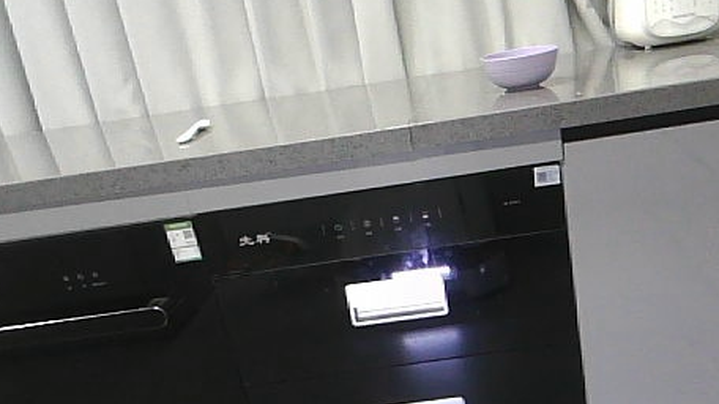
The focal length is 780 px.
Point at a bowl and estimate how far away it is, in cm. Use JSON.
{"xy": [522, 67], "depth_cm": 126.7}
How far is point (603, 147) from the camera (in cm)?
118.6
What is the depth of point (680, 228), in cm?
123.6
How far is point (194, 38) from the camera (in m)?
1.734
